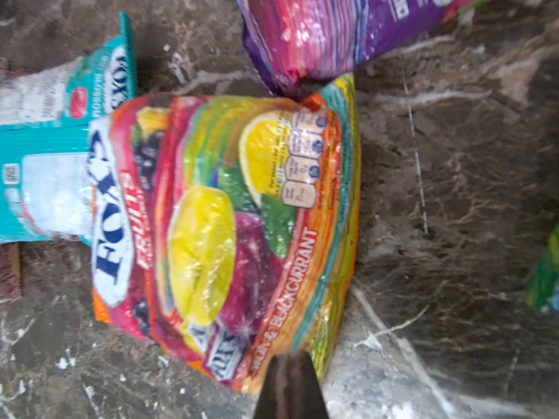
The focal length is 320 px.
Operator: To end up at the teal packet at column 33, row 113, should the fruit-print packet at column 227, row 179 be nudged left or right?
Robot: left
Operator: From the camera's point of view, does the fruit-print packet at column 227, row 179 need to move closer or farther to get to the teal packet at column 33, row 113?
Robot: farther
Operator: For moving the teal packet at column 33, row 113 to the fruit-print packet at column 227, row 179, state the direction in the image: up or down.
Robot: down
